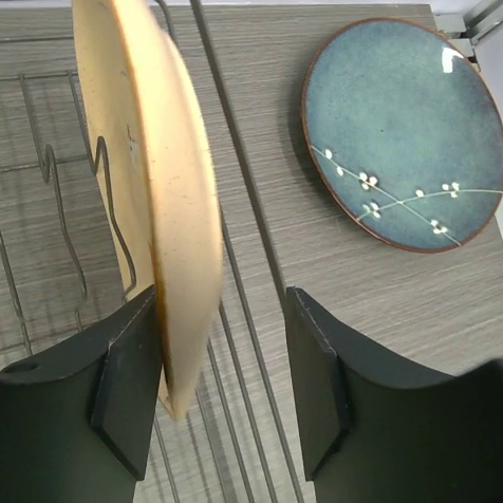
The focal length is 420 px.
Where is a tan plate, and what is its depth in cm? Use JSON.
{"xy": [141, 104], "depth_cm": 10.8}
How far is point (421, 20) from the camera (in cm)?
41.7
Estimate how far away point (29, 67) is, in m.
0.290
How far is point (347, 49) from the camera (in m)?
0.356
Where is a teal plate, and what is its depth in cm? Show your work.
Location: (404, 130)
Edge pixels: (342, 29), (469, 240)
Span in pixels = sqrt((469 - 342)**2 + (240 - 29)**2) = 246 px
Actual span ~ 21.1 cm
Depth = focal length * actual span / span in pixels = 420 * 21.1 / 246 = 36.0 cm
